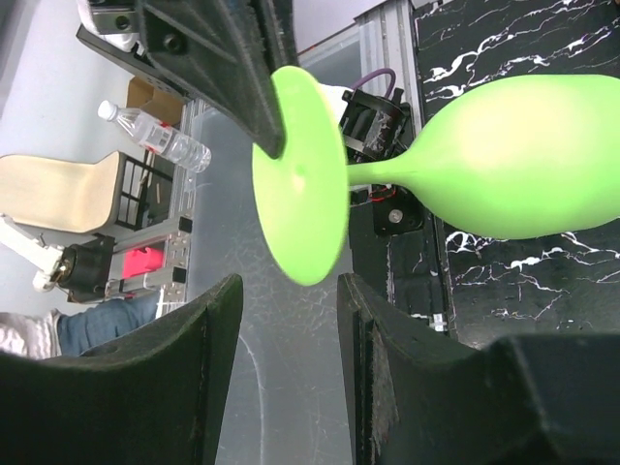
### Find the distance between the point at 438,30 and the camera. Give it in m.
Approximately 0.569 metres.

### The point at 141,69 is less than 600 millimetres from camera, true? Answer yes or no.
Yes.

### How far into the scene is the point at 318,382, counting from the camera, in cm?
Approximately 53.0 centimetres.

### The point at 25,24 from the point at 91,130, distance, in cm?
Approximately 57.0 centimetres.

